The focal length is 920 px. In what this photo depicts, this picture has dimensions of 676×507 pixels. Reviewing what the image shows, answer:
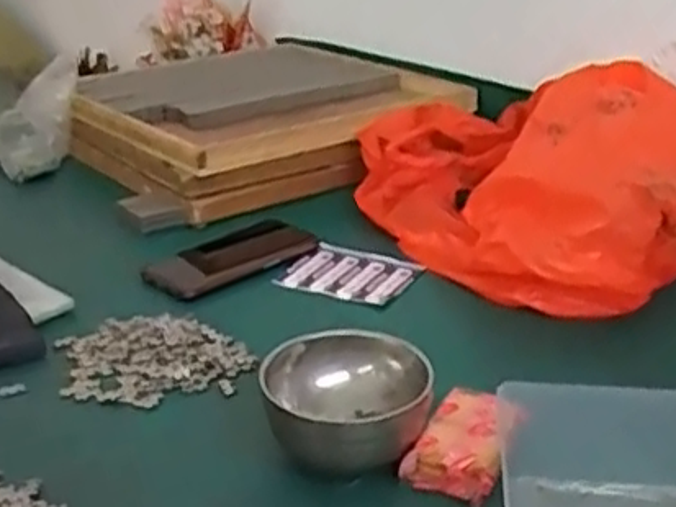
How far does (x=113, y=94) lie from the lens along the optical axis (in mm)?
1233

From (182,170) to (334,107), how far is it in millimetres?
262

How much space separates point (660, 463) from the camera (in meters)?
0.562

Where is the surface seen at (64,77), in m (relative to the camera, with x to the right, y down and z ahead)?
(-0.338, -0.217, 1.142)

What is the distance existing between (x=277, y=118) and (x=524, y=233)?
428mm

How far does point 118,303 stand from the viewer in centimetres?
81.1

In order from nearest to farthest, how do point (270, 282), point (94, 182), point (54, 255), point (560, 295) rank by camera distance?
point (560, 295) < point (270, 282) < point (54, 255) < point (94, 182)

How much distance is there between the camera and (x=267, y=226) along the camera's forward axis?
100.0cm

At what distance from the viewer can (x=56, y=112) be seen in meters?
1.159

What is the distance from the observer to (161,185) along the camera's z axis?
99.5 centimetres

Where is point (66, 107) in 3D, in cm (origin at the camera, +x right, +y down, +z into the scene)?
(-33.7, -18.2, 114.6)

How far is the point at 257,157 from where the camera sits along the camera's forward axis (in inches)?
38.81

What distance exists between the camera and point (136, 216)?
98.8 cm

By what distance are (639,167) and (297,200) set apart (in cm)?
40.8

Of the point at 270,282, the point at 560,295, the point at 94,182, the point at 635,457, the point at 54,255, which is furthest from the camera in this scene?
the point at 94,182

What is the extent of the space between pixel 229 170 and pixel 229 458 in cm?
42.9

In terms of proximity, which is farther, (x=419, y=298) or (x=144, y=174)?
(x=144, y=174)

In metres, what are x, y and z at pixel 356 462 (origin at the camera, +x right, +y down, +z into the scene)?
(0.011, 0.129, 0.570)

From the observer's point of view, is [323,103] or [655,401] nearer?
[655,401]

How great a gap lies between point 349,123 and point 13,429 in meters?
0.542

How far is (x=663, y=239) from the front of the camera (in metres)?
0.744

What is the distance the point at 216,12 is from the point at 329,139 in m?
0.554

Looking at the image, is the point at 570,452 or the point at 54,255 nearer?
the point at 570,452
